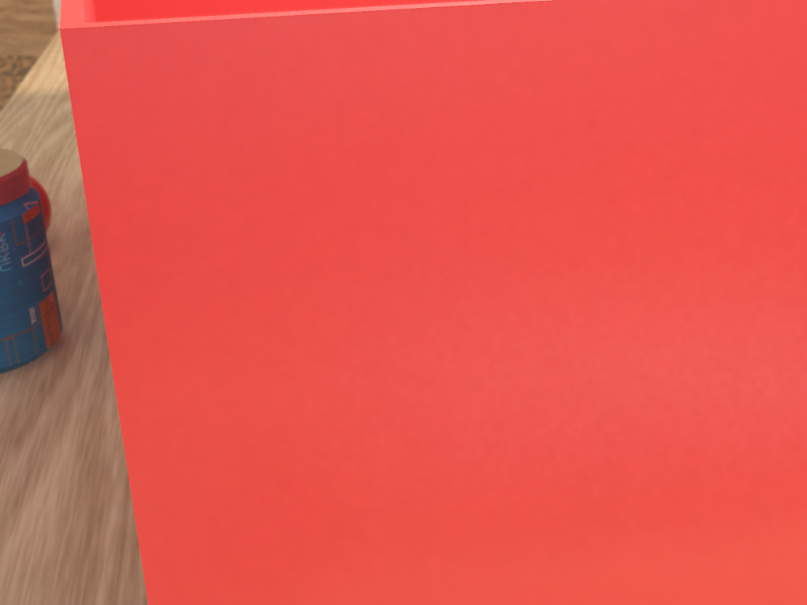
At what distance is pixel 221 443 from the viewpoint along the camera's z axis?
0.818 ft

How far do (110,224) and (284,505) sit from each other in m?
0.09

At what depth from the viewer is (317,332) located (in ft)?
0.80

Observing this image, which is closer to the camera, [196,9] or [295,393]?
[295,393]

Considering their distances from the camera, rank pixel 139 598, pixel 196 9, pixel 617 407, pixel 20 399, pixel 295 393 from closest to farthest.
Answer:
pixel 295 393 < pixel 617 407 < pixel 139 598 < pixel 20 399 < pixel 196 9

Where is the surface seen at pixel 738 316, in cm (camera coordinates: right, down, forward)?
(9.4, 0.4, 28.0)

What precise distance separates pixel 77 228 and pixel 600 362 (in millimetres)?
513

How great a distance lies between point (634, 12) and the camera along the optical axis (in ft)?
0.76

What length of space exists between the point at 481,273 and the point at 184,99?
0.277 feet

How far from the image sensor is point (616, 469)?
0.29 metres

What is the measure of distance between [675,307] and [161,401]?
13.8 cm

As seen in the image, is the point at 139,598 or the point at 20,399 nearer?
the point at 139,598

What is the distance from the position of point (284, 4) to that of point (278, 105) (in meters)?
0.61

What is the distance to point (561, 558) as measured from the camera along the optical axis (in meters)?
0.30

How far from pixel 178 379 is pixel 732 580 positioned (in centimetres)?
19.8

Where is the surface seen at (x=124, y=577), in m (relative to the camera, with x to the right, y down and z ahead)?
(-0.105, 0.104, 0.376)

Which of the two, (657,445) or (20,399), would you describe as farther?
(20,399)

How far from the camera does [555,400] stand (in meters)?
0.27

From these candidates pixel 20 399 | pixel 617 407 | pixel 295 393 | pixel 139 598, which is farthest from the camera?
pixel 20 399

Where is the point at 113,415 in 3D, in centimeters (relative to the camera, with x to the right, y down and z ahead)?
(-13.9, 5.4, 47.8)

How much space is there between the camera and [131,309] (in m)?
0.23

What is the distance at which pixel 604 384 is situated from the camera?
10.89 inches

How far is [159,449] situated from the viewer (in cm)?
24.5
